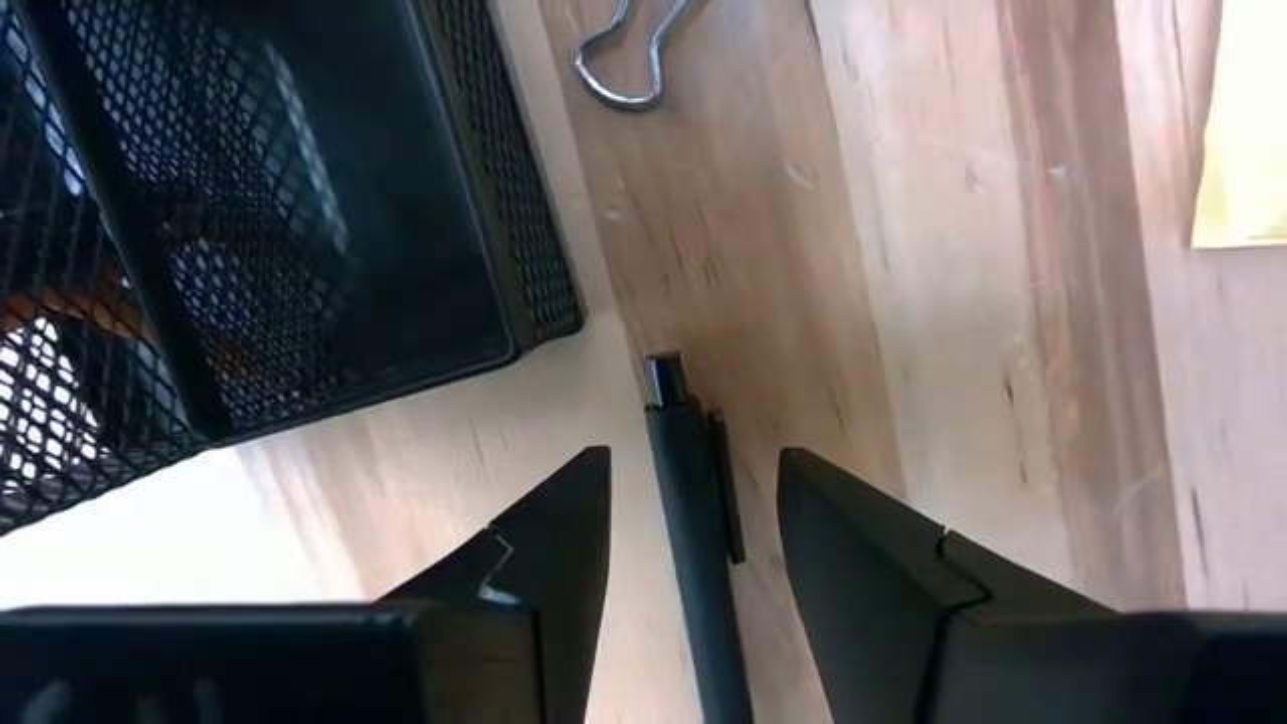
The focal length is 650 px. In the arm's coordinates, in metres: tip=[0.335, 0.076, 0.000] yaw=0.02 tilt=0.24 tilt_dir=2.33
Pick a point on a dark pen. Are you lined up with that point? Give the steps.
Dark pen: pixel (686, 431)
Where the gripper would land: (711, 468)
Gap right in the picture ≈ -0.005 m
Gap up in the picture ≈ 0.007 m
Picture right, in the arm's axes = (cos(yaw), sin(yaw)) = (cos(0.02), sin(0.02)) = (1.000, 0.020)
Picture up, in the arm's axes = (-sin(yaw), cos(yaw)) = (-0.020, 1.000)
Move = gap right * picture right + gap up * picture up = -0.005 * (1.000, 0.020) + 0.007 * (-0.020, 1.000) = (-0.005, 0.007) m
New position = tip + move = (0.335, 0.076) + (-0.005, 0.007) = (0.330, 0.083) m
Distance to move = sqrt((-0.005)^2 + 0.007^2) = 0.009 m
Lined up (within 0.02 m)? 0.009 < 0.02, so yes
